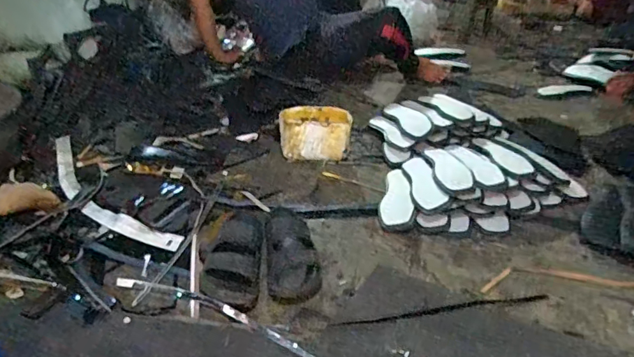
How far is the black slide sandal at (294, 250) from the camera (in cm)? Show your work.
Edge pixels: (289, 209), (292, 304)
Real size ~ 20.0 cm
Size in the image = sqrt((292 - 289)**2 + (304 - 209)**2) = 95 px
Focal length ~ 480 px
Distance = focal length * real size / size in the image = 480 * 20.0 / 95 = 101.1 cm
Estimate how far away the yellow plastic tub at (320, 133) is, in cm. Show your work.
Edge pixels: (279, 132), (351, 132)
Real size ~ 20.8 cm
Size in the image = 351 - 279 = 72 px
Distance = focal length * real size / size in the image = 480 * 20.8 / 72 = 138.7 cm
